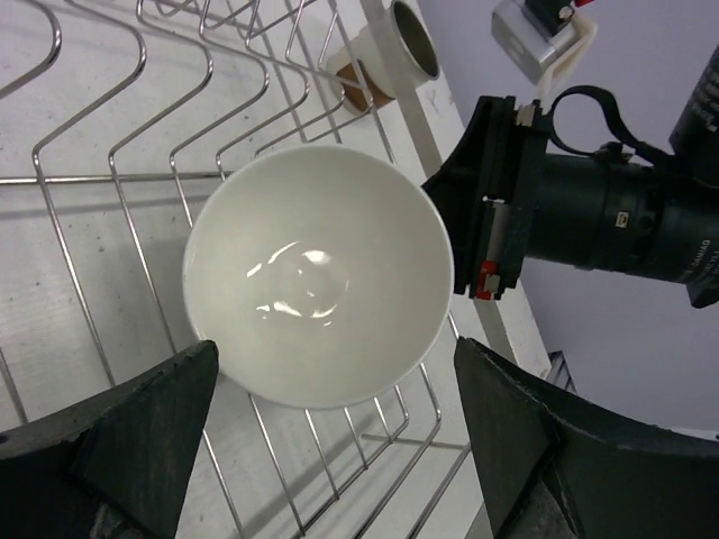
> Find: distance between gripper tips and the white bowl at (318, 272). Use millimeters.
52 mm
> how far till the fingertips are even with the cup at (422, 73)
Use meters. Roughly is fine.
0.30 m
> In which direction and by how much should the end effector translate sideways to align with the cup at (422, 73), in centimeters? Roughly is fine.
6 cm right
